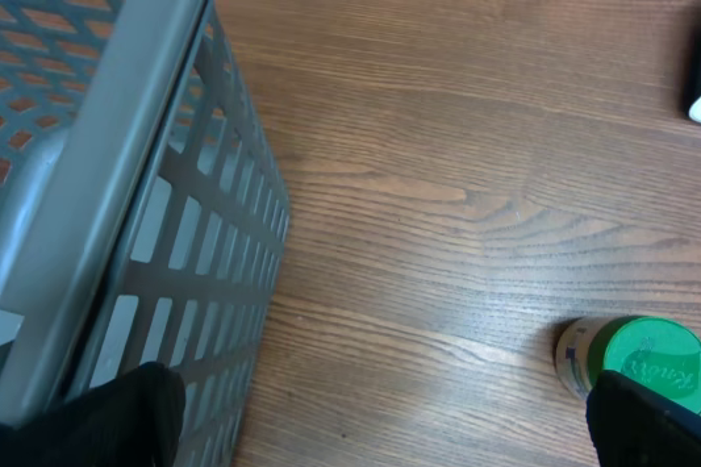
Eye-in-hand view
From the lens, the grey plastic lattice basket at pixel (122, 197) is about eight centimetres away.
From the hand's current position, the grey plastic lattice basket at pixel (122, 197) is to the left.
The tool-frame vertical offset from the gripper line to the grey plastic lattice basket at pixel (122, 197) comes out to four centimetres up.
